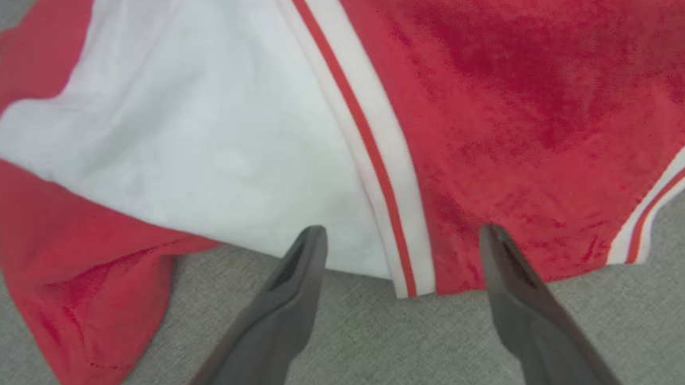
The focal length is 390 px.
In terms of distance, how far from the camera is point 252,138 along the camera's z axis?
0.126 metres

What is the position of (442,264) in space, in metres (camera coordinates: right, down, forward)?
(0.039, 0.028, 0.148)

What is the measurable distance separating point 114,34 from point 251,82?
0.046 m

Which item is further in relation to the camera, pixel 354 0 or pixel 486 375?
pixel 486 375

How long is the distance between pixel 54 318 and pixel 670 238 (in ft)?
0.831

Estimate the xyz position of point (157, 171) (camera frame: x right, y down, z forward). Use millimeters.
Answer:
(-57, -6, 127)

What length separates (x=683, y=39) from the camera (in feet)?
0.396

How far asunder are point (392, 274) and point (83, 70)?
0.123 meters

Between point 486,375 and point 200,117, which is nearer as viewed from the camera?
point 200,117

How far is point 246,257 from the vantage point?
0.163 meters

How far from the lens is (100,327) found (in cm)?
15.3

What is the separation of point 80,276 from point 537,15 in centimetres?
18.7

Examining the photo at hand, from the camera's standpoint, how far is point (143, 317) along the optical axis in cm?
15.8

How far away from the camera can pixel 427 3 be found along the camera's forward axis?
0.385ft

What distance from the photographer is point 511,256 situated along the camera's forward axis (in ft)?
0.282

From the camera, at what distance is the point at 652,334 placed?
0.149 meters

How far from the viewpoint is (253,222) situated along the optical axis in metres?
0.133

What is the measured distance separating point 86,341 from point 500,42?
0.185 metres

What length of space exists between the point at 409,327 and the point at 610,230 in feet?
0.297

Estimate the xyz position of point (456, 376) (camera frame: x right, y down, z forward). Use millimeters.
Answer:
(48, 78, 156)

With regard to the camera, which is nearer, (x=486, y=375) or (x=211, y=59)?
(x=211, y=59)
